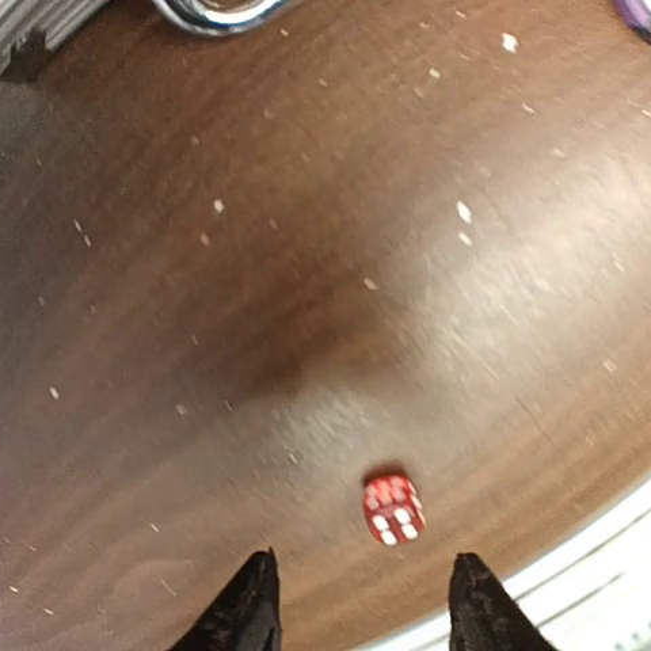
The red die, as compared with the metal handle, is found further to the right in the image.
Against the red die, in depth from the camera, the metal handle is closer.
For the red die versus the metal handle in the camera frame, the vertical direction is down.
